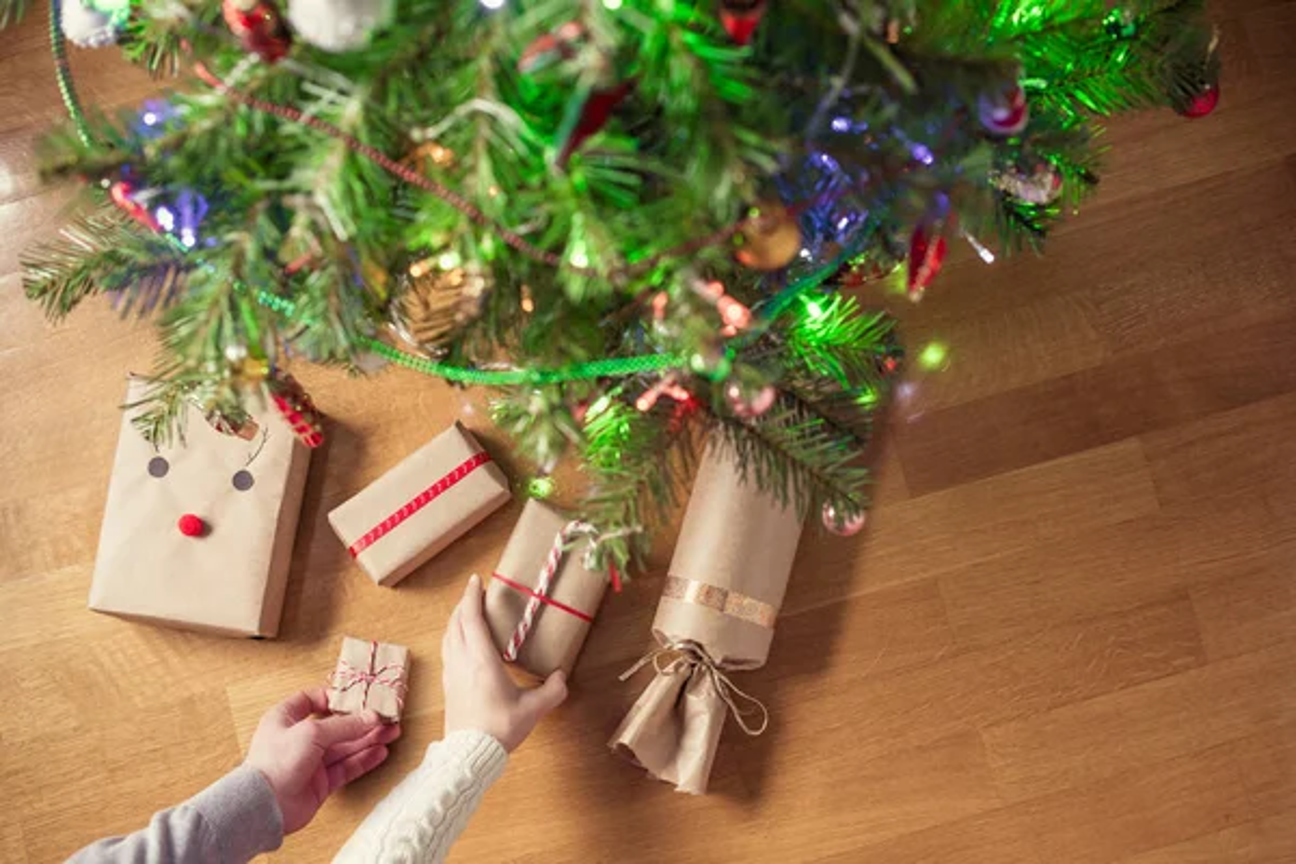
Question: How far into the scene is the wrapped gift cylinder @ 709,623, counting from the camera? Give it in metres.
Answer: 1.6 m

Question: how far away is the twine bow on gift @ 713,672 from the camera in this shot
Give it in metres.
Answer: 1.6 m

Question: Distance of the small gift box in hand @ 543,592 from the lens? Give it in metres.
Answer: 1.6 m

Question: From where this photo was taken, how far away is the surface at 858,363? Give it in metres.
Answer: 1.4 m

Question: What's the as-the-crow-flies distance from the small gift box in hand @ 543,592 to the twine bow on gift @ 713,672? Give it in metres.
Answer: 0.2 m

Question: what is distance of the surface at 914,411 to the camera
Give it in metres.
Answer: 1.7 m

